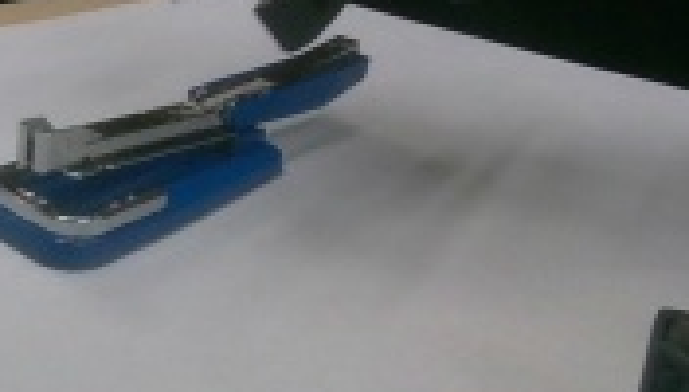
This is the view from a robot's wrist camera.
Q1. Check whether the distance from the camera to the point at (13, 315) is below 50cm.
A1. Yes.

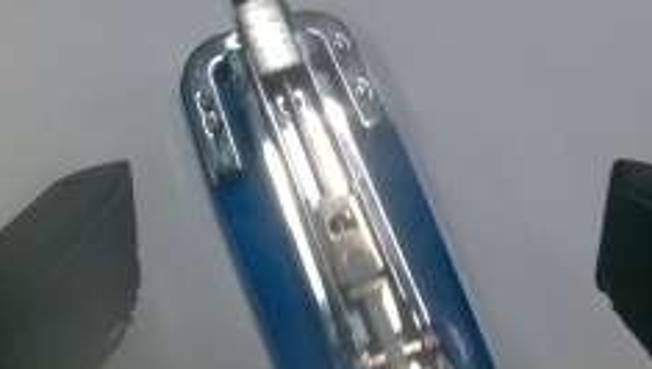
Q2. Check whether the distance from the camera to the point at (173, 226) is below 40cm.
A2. Yes.

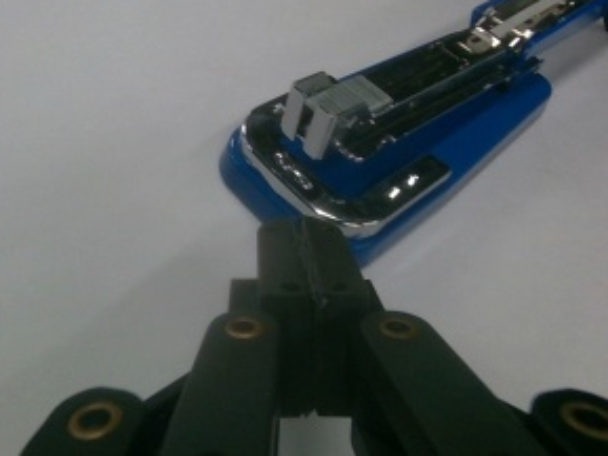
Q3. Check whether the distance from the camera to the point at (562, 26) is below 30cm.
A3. Yes.

